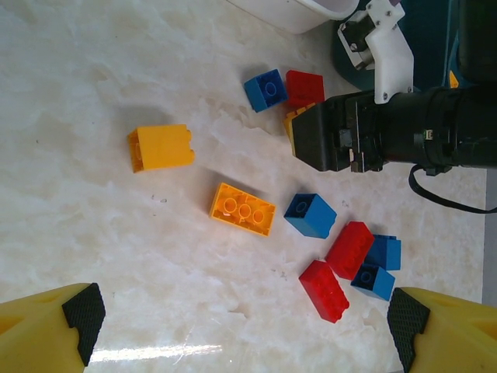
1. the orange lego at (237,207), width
3 cm
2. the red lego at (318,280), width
4 cm
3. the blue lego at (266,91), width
4 cm
